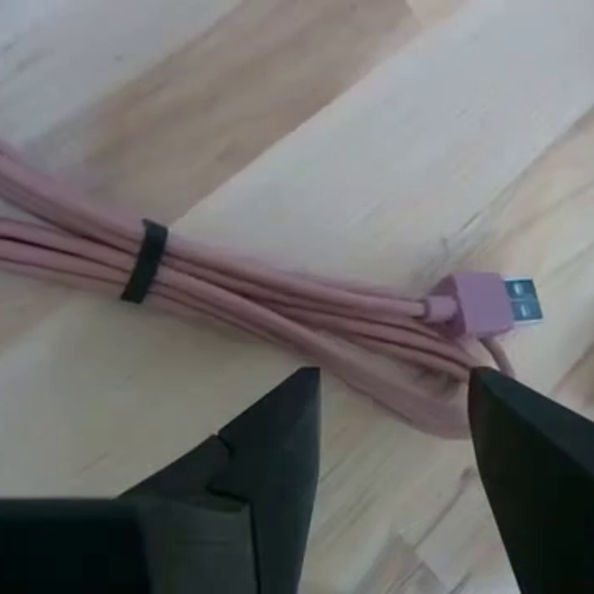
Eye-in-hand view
<question>Should the hand be moved left or right to match up with the connector @ x=499, y=304? Return JSON.</question>
<answer>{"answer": "right"}</answer>
<question>For the connector @ x=499, y=304, give the up-or-down offset from the gripper's boresight in the wrist image. I need it in cm. Return JSON. Use signs: + is down.</question>
<answer>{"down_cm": -1.0}</answer>
<question>camera to the connector @ x=499, y=304 distance pls
I need it in cm. Return JSON.</question>
<answer>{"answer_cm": 13.1}</answer>
